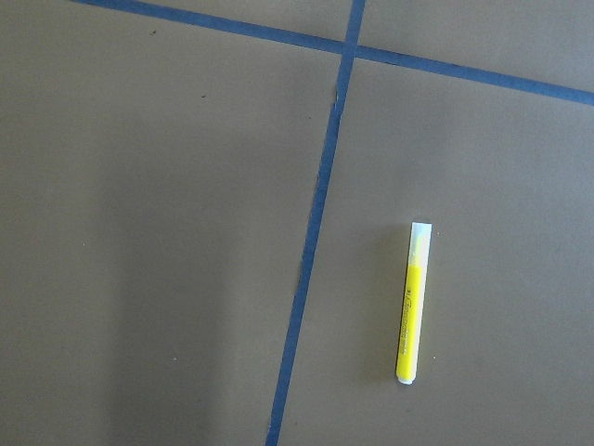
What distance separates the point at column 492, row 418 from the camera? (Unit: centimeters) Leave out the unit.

36.5

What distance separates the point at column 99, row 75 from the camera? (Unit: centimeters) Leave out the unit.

34.8

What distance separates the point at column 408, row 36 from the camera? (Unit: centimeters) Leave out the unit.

35.1

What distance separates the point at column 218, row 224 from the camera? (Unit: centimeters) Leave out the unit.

35.5

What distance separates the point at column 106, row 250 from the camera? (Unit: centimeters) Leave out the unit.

35.4

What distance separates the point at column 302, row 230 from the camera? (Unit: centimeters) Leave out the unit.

35.6

